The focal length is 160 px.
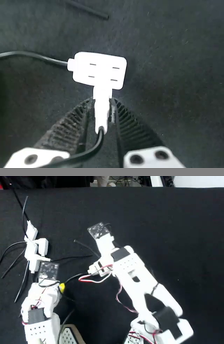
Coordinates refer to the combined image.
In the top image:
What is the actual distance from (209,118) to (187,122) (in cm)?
2.5

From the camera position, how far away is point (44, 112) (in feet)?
0.600

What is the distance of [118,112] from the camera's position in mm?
114

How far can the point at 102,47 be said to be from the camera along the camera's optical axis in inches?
6.59

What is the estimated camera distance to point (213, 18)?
0.159 meters

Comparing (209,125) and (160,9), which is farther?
(209,125)

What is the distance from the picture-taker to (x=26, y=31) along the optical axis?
167 millimetres

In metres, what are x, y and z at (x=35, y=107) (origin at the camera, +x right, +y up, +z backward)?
(-0.085, -0.030, -0.182)

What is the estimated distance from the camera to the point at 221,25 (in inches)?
6.28

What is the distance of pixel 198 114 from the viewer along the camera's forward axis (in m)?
0.177

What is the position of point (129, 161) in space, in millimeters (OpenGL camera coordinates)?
(9, -37, -74)

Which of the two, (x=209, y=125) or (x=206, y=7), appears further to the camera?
(x=209, y=125)

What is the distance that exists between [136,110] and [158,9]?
108 millimetres

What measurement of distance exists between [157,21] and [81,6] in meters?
0.078

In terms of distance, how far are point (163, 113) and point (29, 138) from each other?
0.521 ft

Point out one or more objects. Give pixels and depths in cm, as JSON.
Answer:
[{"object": "white outlet block", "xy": [100, 71], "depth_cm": 15.2}, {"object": "white plug", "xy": [102, 105], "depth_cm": 12.9}]

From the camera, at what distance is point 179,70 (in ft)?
0.555
